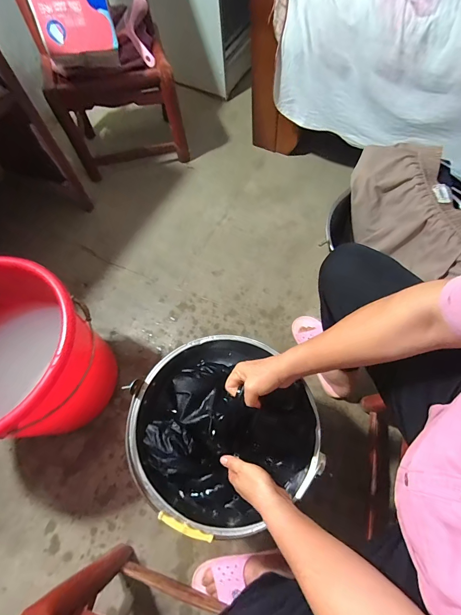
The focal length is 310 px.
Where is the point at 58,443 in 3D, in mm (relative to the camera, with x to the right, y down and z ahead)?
(-435, 346, 781)

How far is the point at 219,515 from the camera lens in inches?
20.62

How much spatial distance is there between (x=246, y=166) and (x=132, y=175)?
426 millimetres

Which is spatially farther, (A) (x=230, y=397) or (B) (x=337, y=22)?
(B) (x=337, y=22)

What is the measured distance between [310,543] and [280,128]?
115.7 centimetres

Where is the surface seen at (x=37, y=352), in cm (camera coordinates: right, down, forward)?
(-50.3, 11.8, 81.7)

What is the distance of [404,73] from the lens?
30.16 inches

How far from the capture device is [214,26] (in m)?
1.086

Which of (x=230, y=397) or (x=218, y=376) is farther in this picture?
(x=218, y=376)

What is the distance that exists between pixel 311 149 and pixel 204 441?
3.407 feet

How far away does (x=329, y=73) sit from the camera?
84.5cm

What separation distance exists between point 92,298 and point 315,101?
2.927 feet

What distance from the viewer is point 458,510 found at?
0.237m

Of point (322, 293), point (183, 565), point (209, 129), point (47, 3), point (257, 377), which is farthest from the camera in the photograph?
point (209, 129)

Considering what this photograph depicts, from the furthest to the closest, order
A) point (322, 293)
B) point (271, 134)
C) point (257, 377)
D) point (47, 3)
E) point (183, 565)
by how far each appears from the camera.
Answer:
1. point (271, 134)
2. point (47, 3)
3. point (183, 565)
4. point (322, 293)
5. point (257, 377)

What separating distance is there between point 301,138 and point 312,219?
28.0 centimetres

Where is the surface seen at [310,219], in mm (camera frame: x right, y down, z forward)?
(282, -307, 1071)

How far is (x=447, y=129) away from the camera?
800 millimetres

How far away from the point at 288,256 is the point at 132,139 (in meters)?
0.856

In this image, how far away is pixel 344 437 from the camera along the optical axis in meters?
0.781

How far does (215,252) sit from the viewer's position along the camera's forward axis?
1.024 meters

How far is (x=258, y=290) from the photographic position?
3.129 ft

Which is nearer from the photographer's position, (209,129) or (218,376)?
(218,376)
